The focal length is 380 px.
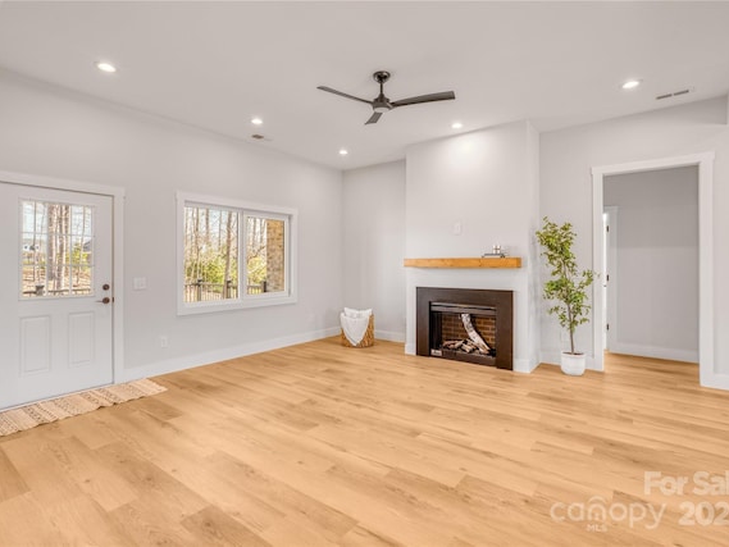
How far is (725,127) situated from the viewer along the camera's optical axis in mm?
3644

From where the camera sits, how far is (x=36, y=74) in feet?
10.8

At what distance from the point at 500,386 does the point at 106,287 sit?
13.5 ft

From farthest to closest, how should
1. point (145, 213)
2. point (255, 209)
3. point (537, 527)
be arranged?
point (255, 209), point (145, 213), point (537, 527)

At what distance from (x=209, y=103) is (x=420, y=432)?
3.71m

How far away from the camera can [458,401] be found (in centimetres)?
338

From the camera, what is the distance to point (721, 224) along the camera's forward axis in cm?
364

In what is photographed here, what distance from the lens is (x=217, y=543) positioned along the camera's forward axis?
168 cm

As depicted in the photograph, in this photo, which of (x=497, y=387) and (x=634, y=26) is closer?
(x=634, y=26)

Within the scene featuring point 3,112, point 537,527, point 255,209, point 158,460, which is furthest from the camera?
point 255,209

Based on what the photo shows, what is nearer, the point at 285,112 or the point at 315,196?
the point at 285,112

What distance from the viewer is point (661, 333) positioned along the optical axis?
16.1 feet

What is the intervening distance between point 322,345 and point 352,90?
365 cm

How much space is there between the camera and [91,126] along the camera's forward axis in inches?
147

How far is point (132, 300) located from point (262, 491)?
2873 millimetres

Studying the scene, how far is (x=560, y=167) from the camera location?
4566 mm

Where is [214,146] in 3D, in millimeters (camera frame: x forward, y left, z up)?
(4776, 1893, 1602)

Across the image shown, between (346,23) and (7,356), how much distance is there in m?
3.85

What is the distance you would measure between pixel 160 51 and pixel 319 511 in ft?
11.1

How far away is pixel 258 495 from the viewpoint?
80.0 inches

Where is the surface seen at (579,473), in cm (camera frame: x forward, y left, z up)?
(221, -126, -117)

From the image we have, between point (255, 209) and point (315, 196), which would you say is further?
point (315, 196)

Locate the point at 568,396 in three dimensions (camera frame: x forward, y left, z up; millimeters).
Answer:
(3509, -1901, -1148)
